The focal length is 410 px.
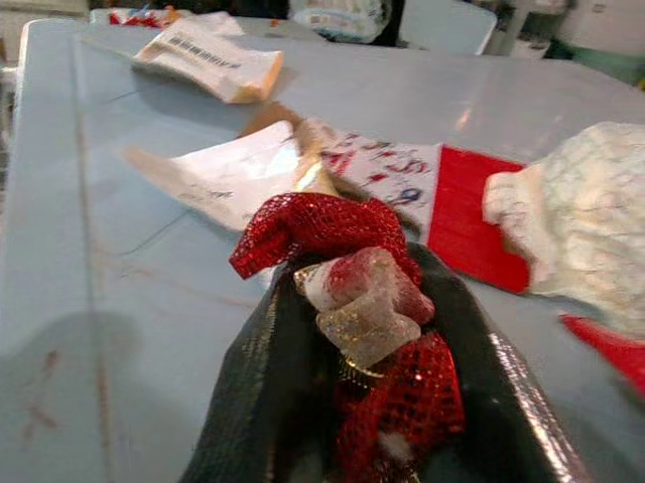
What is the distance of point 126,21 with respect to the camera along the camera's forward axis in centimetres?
101.5

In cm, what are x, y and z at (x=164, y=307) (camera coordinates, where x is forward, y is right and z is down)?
(15.0, -5.7, 2.6)

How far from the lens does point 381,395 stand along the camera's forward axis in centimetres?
6.1

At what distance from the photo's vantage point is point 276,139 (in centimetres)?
20.5

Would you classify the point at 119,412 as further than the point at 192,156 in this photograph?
No

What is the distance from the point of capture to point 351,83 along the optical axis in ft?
1.24

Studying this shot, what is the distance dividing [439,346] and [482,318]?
0.035ft

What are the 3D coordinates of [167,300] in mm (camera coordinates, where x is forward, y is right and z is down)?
(152, -56, 24)

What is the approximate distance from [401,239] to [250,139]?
15.1cm

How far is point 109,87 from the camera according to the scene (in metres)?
0.28

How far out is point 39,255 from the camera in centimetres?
15.9

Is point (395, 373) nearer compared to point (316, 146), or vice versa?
point (395, 373)

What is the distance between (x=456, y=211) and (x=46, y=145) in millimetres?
219

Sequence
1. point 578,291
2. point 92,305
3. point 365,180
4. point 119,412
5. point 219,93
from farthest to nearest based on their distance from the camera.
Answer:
point 219,93
point 365,180
point 578,291
point 92,305
point 119,412

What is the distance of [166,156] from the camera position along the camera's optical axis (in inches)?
8.97

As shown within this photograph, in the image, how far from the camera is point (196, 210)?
0.641ft

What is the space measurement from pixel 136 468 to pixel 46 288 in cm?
7.6
